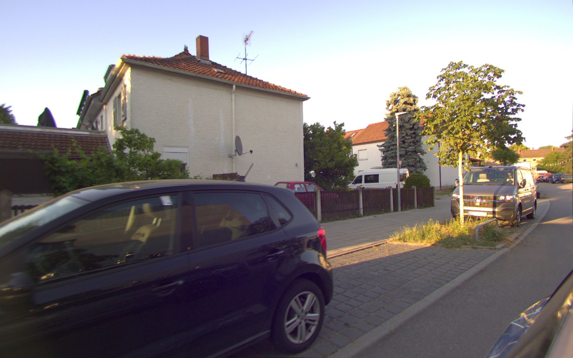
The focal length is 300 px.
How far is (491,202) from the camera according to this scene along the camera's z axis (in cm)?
932

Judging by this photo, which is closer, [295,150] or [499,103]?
[499,103]

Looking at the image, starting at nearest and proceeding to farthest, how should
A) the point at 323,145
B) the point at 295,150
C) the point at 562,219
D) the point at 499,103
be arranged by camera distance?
the point at 499,103 → the point at 562,219 → the point at 295,150 → the point at 323,145

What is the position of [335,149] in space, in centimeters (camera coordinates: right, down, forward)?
(295, -137, 1645)

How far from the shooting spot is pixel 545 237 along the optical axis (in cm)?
753

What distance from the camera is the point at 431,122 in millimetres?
7974

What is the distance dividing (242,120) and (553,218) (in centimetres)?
1286

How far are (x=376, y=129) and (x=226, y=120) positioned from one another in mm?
29366

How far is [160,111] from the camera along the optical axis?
1145 centimetres

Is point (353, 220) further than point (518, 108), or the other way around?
point (353, 220)

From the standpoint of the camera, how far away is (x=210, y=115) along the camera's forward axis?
12.7 metres

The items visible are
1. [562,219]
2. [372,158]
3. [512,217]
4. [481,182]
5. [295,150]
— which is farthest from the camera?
[372,158]

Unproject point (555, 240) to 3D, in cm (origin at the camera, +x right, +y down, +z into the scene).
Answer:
(648, 149, 703)

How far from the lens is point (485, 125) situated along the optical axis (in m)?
7.21

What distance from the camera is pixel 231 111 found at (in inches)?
525

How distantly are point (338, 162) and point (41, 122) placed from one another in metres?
14.9

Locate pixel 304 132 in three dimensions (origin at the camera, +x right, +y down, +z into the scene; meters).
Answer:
(1.32, -2.51, 18.04)

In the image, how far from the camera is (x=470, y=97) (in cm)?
731

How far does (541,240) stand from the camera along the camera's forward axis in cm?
705

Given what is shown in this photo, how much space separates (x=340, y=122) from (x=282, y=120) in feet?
13.2

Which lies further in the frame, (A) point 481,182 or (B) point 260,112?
(B) point 260,112

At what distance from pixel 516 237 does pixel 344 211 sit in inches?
208

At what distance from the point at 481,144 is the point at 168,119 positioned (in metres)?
10.5
